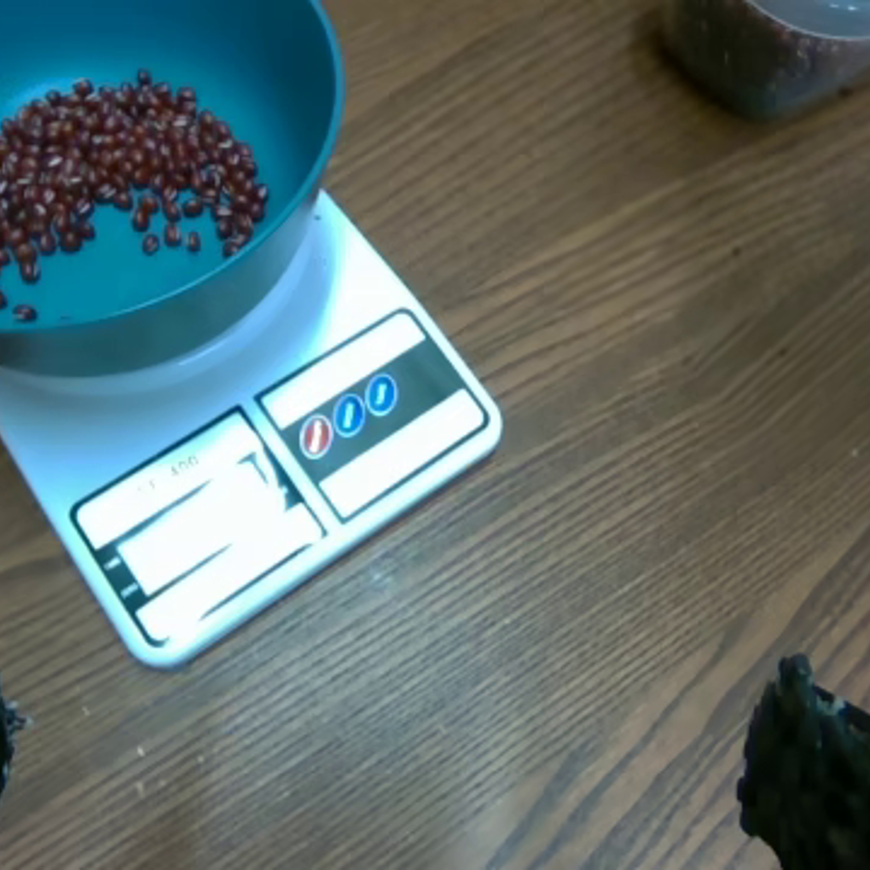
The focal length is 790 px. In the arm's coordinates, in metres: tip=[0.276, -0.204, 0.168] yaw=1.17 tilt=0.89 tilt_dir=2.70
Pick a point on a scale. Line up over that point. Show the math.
Scale: at (221, 467)
Going straight down, the gripper lands at: (355, 766)
Error right in the picture: about -0.050 m
Error up in the picture: about 0.094 m
Picture right, in the arm's axes = (cos(yaw), sin(yaw)) = (cos(1.17), sin(1.17)) = (0.390, 0.921)
Picture up, in the arm's axes = (-sin(yaw), cos(yaw)) = (-0.921, 0.390)
Move = error right * picture right + error up * picture up = -0.050 * (0.390, 0.921) + 0.094 * (-0.921, 0.390) = (-0.106, -0.009) m
Goal = tip + move = (0.276, -0.204) + (-0.106, -0.009) = (0.170, -0.213) m
Distance to move = sqrt((-0.106)^2 + (-0.009)^2) = 0.106 m
Lined up before the move (within 0.02 m)? 0.106 >= 0.02, so no
